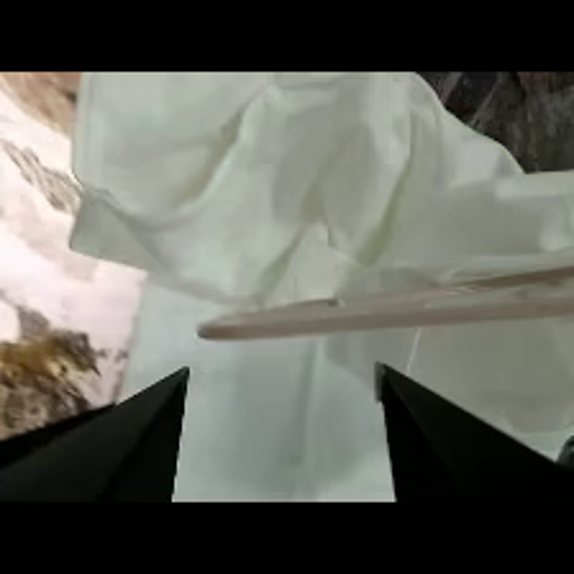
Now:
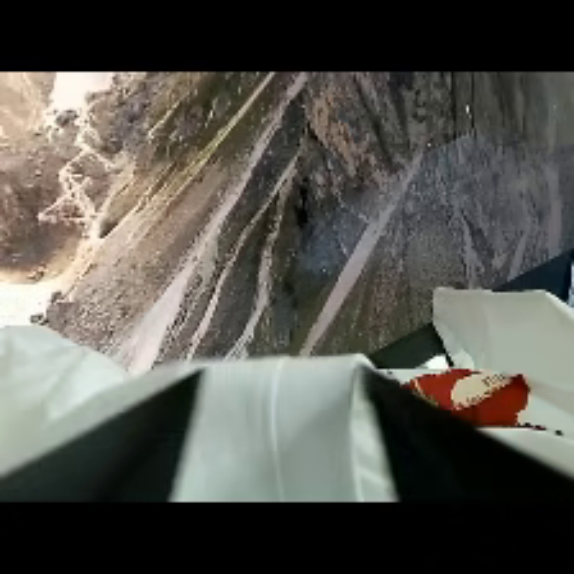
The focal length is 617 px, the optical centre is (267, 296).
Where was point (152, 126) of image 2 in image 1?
out of view
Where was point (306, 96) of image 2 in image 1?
out of view
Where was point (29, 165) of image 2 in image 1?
out of view
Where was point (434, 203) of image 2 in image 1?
out of view
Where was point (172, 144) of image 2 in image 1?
out of view
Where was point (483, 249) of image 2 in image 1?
out of view
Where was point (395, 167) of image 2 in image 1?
out of view
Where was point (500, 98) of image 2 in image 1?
out of view
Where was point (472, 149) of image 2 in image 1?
out of view
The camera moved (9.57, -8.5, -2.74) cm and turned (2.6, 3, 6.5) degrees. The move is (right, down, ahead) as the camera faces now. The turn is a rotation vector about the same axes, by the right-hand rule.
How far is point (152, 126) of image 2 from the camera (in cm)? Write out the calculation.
In image 1: out of view, so can't triangulate
Depth by eye: about 40.6 cm
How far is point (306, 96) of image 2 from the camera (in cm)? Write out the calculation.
In image 1: out of view, so can't triangulate
Depth by eye: about 46.8 cm
